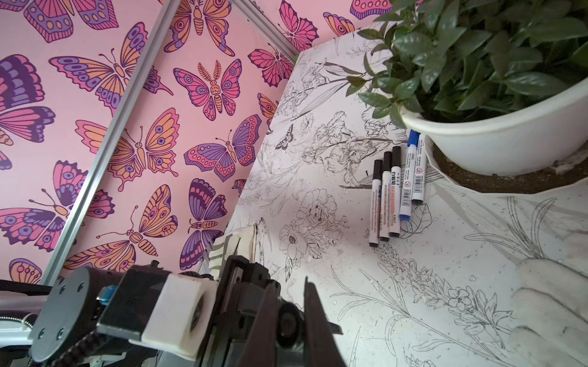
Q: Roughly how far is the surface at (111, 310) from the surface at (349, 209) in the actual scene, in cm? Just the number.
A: 34.0
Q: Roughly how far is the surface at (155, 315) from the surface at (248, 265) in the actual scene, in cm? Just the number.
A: 10.3
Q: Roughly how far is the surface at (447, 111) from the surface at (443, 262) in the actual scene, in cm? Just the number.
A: 18.4
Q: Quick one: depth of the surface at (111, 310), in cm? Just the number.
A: 10.4
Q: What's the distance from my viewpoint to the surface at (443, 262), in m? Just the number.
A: 0.255
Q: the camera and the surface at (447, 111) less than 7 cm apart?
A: No.
